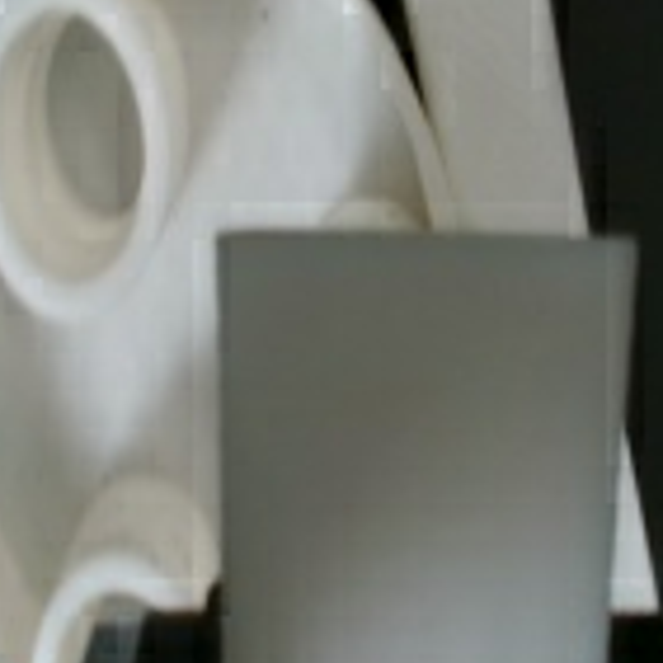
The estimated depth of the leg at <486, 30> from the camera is 11.8 cm.
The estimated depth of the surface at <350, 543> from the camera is 7.7 cm.
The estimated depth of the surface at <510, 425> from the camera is 7.5 cm.
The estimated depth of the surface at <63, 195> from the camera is 14.0 cm.
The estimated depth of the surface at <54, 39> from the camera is 13.8 cm.
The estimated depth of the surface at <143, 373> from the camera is 15.5 cm.
